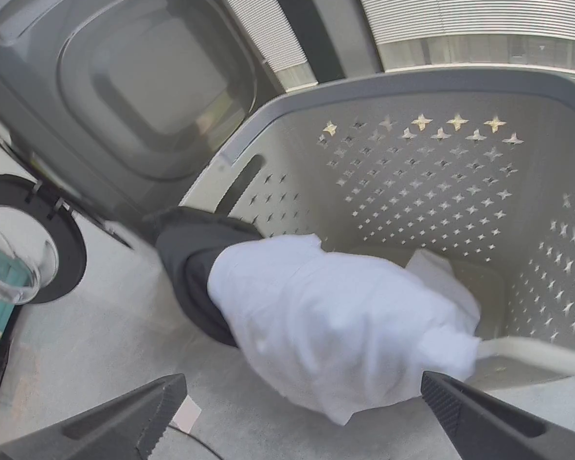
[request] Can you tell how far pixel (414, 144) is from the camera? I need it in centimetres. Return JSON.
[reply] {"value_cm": 29}
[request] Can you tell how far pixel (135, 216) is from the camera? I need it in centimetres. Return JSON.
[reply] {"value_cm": 31}
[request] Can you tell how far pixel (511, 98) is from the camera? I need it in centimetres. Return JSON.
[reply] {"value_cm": 17}
